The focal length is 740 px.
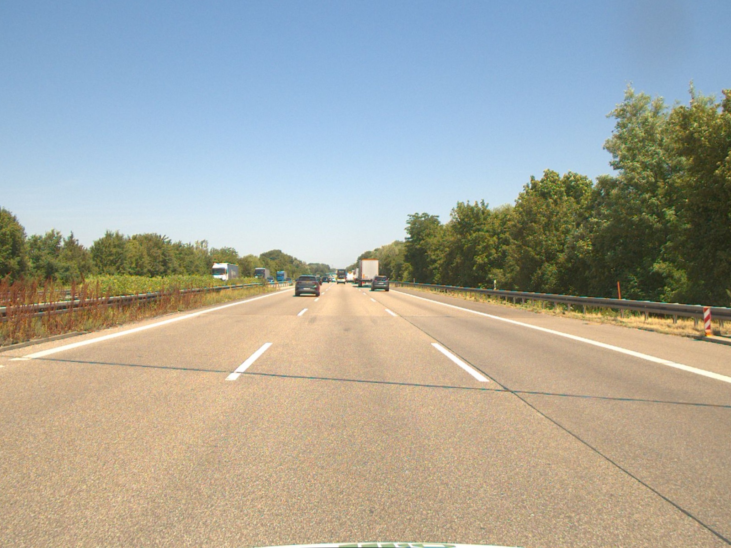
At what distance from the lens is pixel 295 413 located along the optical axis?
8019 millimetres

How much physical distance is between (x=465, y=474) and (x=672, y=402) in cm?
448

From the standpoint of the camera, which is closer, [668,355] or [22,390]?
[22,390]

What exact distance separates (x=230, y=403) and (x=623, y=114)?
35399mm

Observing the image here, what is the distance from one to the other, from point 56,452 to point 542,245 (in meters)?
43.4

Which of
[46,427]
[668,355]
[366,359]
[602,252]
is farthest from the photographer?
[602,252]

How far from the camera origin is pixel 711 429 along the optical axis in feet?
24.3

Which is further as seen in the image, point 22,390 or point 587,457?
point 22,390

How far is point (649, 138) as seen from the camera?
33.0 m

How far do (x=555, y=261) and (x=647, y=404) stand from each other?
40851 millimetres

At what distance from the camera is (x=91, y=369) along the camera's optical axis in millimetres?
11352

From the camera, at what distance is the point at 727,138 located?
23.8 metres

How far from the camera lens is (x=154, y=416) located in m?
7.71

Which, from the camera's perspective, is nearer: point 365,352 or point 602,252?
point 365,352

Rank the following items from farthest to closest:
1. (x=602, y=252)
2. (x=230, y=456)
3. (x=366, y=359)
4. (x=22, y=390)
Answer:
(x=602, y=252)
(x=366, y=359)
(x=22, y=390)
(x=230, y=456)

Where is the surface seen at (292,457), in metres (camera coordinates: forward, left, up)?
(6.07, 0.61, -1.44)

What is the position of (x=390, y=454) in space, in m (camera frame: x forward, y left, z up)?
(6.23, -0.21, -1.45)

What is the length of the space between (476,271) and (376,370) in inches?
2461

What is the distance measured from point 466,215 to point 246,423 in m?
70.9

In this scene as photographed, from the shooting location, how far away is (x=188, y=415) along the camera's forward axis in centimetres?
769

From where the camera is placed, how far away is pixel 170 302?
1219 inches

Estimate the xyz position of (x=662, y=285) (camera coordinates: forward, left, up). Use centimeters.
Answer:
(3149, -1264, -48)

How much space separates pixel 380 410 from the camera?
8204mm
